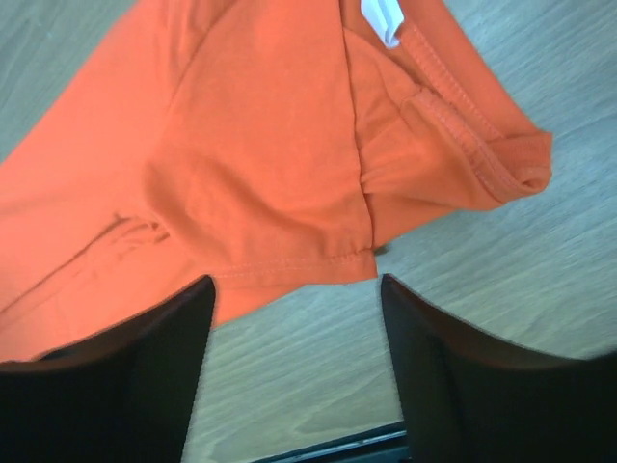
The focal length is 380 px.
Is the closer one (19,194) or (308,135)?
(308,135)

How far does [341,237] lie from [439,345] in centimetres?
15.4

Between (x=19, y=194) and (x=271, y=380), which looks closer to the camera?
(x=271, y=380)

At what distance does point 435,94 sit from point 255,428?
0.29 m

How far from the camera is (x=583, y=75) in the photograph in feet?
0.59

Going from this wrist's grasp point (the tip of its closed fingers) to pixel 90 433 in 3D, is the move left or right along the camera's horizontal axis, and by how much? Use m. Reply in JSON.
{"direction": "left", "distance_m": 0.032}

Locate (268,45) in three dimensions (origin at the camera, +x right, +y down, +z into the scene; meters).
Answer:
(-0.026, -0.113, 0.226)

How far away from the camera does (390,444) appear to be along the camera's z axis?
27.8 centimetres

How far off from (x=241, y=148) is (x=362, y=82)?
0.294 feet

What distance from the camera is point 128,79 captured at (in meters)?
0.26

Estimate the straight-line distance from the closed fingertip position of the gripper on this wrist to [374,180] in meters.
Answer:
0.10

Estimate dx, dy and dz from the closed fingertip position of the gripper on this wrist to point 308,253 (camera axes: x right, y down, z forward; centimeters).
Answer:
(0.4, -0.7, 8.9)

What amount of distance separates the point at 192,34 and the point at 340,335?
0.732 ft

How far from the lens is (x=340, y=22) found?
205mm

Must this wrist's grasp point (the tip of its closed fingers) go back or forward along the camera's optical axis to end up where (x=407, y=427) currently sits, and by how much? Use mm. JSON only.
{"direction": "back", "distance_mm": 43}

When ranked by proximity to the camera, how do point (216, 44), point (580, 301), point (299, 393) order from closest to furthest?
1. point (580, 301)
2. point (216, 44)
3. point (299, 393)

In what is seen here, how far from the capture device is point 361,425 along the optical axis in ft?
0.93

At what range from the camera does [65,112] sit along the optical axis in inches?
11.42

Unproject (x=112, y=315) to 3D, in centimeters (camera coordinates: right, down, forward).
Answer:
(-17.9, 7.4, 33.8)

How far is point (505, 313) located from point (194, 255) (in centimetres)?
20.2

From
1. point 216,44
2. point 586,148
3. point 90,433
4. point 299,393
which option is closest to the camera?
point 90,433

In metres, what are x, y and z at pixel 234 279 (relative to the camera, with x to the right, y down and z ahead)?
(-0.052, 0.031, 0.258)

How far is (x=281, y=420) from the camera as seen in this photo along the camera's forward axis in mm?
309

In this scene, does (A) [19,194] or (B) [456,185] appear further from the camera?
(A) [19,194]

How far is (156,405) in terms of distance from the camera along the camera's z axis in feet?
0.30

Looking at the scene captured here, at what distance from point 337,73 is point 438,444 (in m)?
0.19

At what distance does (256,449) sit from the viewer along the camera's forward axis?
0.33 m
